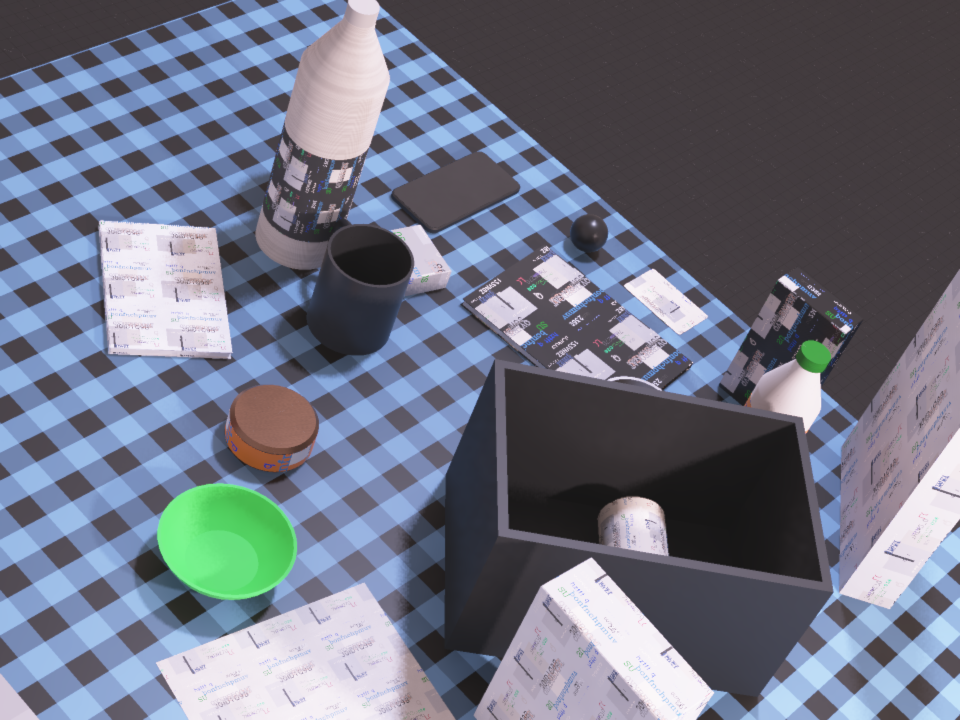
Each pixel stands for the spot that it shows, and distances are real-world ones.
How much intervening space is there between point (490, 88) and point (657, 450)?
216.0 cm

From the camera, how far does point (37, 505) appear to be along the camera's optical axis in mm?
1569

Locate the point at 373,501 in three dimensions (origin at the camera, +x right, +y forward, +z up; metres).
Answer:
(-0.100, 1.677, -0.133)

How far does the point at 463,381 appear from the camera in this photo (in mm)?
1815

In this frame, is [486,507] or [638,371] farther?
[638,371]

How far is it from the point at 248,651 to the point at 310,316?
1.312 ft

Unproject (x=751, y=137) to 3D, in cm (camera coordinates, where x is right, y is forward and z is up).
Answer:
(59.1, 388.3, 48.4)

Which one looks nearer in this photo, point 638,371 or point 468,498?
point 468,498

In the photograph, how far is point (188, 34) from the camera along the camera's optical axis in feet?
6.777

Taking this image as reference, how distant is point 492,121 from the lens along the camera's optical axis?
2115 millimetres

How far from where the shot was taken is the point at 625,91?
386.7cm

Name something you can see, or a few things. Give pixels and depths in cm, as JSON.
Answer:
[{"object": "box", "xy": [787, 330], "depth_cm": 182.1}, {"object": "ball", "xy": [589, 233], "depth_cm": 197.2}]

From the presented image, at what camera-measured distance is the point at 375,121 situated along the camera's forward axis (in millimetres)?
1748

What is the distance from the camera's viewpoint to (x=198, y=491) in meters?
1.586

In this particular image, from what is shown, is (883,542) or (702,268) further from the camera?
(702,268)

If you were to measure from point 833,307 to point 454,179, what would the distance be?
1.529 ft

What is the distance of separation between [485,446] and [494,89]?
2.259 m

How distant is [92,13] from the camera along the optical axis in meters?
3.541
